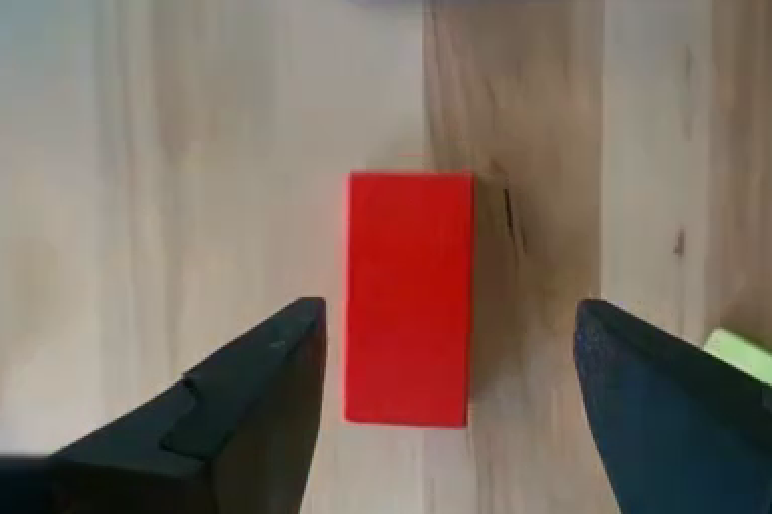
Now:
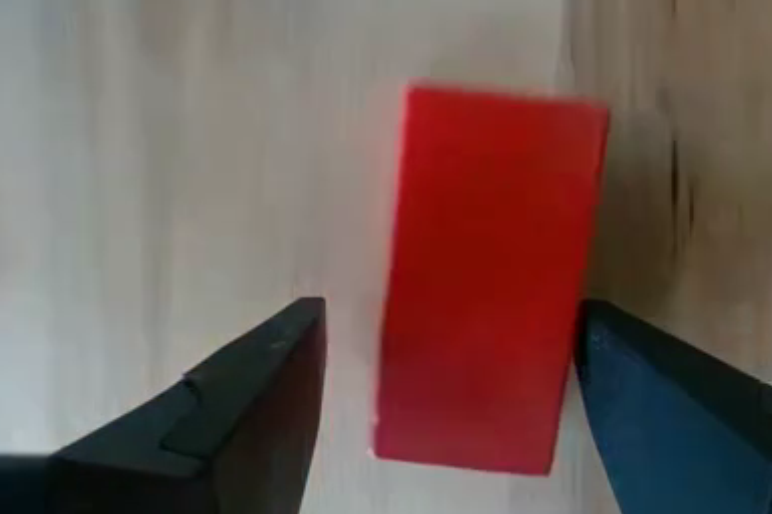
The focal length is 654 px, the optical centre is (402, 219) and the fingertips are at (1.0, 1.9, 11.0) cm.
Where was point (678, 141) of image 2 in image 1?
[509, 192]
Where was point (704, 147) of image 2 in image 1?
[526, 195]
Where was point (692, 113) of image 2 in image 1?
[515, 173]
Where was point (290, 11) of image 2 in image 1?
[261, 126]
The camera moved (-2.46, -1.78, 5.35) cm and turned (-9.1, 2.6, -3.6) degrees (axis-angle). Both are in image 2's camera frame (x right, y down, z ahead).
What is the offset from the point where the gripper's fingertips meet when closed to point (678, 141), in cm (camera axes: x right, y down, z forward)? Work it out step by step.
Match in image 1: (509, 192)
Lens distortion: small
With the camera's turn undone = (509, 192) rotated by (9.1, -2.6, 3.6) degrees = (485, 93)
Shift in x = 485 − 678 = -193 px
Pixels from centre = 485 − 402 = 83 px
Depth = (focal length × move right − pixels from centre × move ahead) ÷ shift = (654 × (-2.46) − 83 × 5.35) ÷ (-193) = (-1608.84 − 444.05) ÷ (-193) = -2052.89 ÷ (-193) = 10.6 cm
Right of the camera = (x − centre x) × depth ÷ focal length = (678 − 402) × 10.6 ÷ 654 = 4.5 cm
Down from the camera = (y − centre y) × depth ÷ focal length = (141 − 219) × 10.6 ÷ 654 = -1.3 cm
From the fingertips = (right, down, depth) − fingertips = (4.5, -1.3, 10.6) − (1.0, 1.9, 11.0) = (3.5, -3.2, -0.4) cm
Is that point where the fingertips would close? no
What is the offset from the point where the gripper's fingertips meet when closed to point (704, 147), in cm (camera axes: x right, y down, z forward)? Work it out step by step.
Match in image 1: (526, 195)
Lens distortion: small
With the camera's turn undone = (526, 195) rotated by (9.1, -2.6, 3.6) degrees = (502, 97)
Shift in x = 502 − 704 = -202 px
Pixels from centre = 502 − 402 = 100 px
Depth = (focal length × move right − pixels from centre × move ahead) ÷ shift = (654 × (-2.46) − 100 × 5.35) ÷ (-202) = (-1608.84 − 535) ÷ (-202) = -2143.84 ÷ (-202) = 10.6 cm
Right of the camera = (x − centre x) × depth ÷ focal length = (704 − 402) × 10.6 ÷ 654 = 4.9 cm
Down from the camera = (y − centre y) × depth ÷ focal length = (147 − 219) × 10.6 ÷ 654 = -1.2 cm
From the fingertips = (right, down, depth) − fingertips = (4.9, -1.2, 10.6) − (1.0, 1.9, 11.0) = (3.9, -3.1, -0.4) cm
Is that point where the fingertips would close? no
